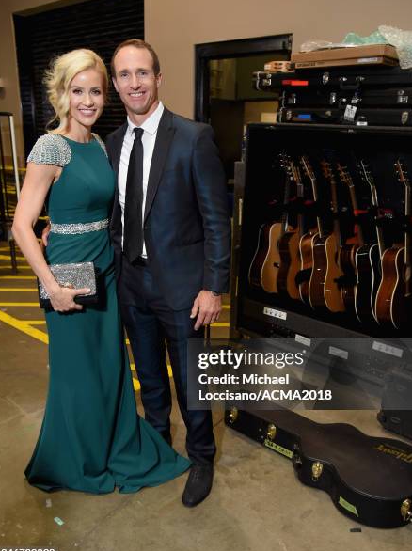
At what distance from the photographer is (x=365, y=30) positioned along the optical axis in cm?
335

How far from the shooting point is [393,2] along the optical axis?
10.5 feet

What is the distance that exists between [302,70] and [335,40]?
4.18ft

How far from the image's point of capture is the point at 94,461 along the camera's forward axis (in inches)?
79.3

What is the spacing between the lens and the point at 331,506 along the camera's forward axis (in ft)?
6.54

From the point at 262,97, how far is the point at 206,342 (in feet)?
13.5

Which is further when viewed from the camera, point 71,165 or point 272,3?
point 272,3

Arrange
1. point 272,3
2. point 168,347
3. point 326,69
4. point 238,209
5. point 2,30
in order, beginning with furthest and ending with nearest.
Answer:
point 2,30, point 272,3, point 238,209, point 326,69, point 168,347

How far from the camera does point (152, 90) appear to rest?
1.73 m

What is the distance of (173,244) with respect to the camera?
1784mm

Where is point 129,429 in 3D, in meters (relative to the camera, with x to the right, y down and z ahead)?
(-0.34, 0.68, 2.08)

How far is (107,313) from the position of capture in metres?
1.95

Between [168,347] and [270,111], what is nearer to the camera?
[168,347]

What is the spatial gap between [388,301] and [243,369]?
0.98 meters

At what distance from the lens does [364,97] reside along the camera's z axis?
231cm

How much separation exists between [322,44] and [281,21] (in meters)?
1.59

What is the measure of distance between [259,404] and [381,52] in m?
1.81

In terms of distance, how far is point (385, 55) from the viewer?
2172mm

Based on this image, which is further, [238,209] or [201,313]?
[238,209]

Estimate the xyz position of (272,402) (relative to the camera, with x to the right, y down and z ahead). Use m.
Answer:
(0.36, 0.68, 2.50)

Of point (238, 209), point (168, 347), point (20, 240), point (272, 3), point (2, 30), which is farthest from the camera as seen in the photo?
point (2, 30)

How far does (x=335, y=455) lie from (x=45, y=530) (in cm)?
124

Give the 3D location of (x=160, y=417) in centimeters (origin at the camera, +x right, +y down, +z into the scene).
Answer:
(-22, 69, 225)
